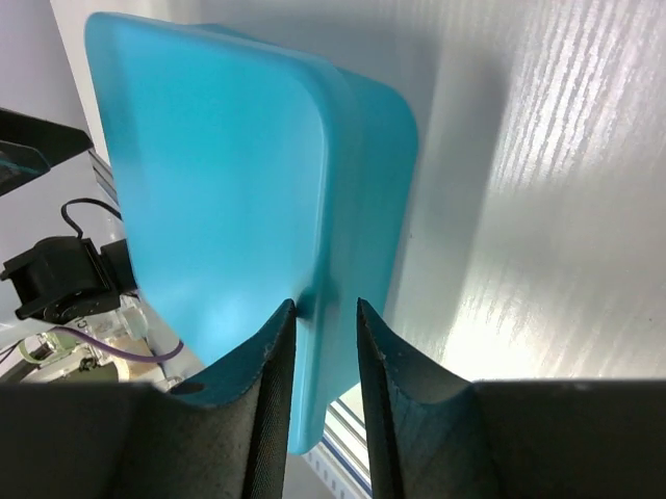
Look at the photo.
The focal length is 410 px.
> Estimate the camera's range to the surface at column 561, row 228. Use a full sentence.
From the lens, the surface at column 561, row 228 is about 0.13 m away.
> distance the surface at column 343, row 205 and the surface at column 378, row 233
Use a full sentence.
The surface at column 378, row 233 lies at a distance from the surface at column 343, row 205 of about 0.04 m.
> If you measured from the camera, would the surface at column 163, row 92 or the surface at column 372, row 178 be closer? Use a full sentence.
Measured from the camera, the closer of the surface at column 163, row 92 and the surface at column 372, row 178 is the surface at column 372, row 178.
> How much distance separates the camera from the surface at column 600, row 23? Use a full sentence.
From the lens, the surface at column 600, row 23 is about 0.10 m away.
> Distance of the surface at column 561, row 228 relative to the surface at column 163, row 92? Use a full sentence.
A string stretched from the surface at column 163, row 92 to the surface at column 561, row 228 would measure 0.16 m.
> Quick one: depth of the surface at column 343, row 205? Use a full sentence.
The camera's distance to the surface at column 343, row 205 comes out to 0.13 m.
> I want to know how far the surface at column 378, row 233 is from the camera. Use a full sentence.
The z-distance from the camera to the surface at column 378, row 233 is 0.16 m.
